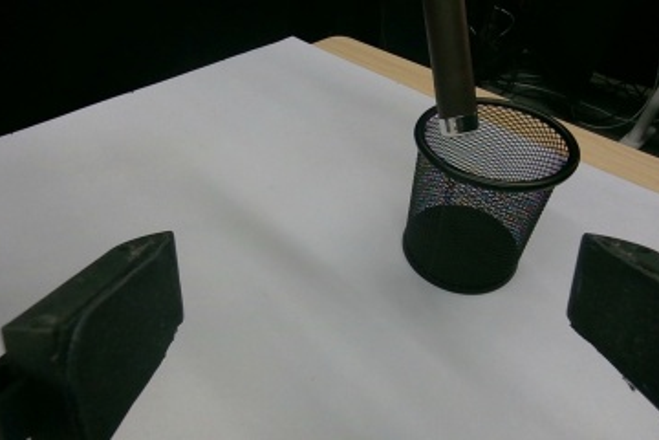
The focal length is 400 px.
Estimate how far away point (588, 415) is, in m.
0.212
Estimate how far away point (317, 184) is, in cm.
34.7
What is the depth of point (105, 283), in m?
0.060
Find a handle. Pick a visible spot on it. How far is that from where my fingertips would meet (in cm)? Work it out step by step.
Where the fingertips would meet: at (369, 242), depth: about 11.2 cm
Handle: at (453, 61), depth: about 18.1 cm
Forward = object depth - fingertip depth = 18.1 - 11.2 = 6.9 cm
Right of the fingertips: about 4.4 cm
Down from the fingertips: about -7.9 cm
Straight-line distance = sqrt(forward^2 + right^2 + down^2) = sqrt(6.9^2 + 4.4^2 + (-7.9)^2) = 11.4 cm
